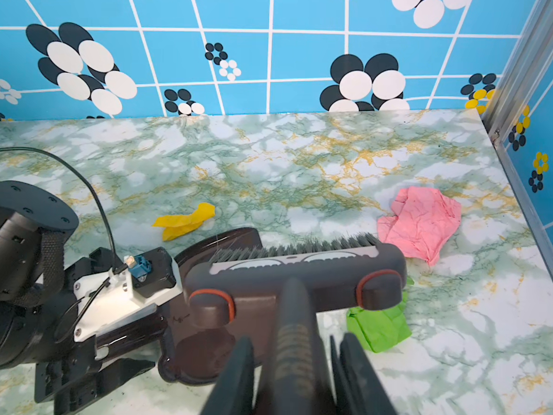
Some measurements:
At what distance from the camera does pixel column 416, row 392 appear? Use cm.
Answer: Approx. 34.3 cm
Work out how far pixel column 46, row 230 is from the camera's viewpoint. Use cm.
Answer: Approx. 23.3 cm
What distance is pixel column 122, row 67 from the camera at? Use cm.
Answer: Approx. 54.5 cm
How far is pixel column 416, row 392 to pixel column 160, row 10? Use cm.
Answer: Approx. 57.2 cm
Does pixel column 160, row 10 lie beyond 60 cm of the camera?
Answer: No
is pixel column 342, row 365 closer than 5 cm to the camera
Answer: No
